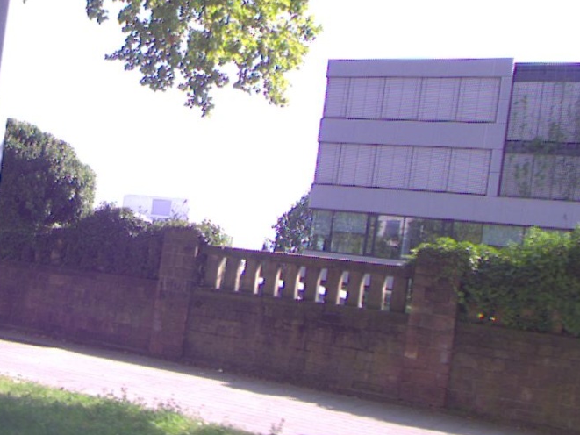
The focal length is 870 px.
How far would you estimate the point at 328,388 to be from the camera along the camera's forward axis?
15.2 meters

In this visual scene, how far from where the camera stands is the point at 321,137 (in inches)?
2063

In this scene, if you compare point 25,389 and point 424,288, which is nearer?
point 25,389

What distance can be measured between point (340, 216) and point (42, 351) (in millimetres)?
38309

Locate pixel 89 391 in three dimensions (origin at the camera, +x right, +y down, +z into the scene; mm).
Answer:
(-2471, 2096, 10503)

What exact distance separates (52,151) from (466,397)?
31.0 ft

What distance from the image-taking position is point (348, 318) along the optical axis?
1546cm

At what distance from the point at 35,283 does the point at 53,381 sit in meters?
7.06

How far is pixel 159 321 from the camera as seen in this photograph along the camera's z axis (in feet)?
53.9

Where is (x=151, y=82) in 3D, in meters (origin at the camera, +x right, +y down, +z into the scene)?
(-2.67, -2.51, 16.64)

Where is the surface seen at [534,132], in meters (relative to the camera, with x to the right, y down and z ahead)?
(12.35, -4.19, 49.66)

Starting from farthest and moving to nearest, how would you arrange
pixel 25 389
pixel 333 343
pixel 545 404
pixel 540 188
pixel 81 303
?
pixel 540 188, pixel 81 303, pixel 333 343, pixel 545 404, pixel 25 389

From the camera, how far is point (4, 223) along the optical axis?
17.8 m

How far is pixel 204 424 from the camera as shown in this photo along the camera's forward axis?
9.09 meters

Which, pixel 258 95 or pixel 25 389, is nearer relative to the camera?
pixel 25 389

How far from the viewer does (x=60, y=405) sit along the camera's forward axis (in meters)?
8.55

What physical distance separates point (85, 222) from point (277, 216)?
167ft

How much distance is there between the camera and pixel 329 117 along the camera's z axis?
172 feet

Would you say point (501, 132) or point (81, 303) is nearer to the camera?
point (81, 303)

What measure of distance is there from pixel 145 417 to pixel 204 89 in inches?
401

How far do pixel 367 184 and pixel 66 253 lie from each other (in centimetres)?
3496

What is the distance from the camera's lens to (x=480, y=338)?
14802mm

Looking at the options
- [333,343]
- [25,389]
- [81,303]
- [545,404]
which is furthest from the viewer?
[81,303]
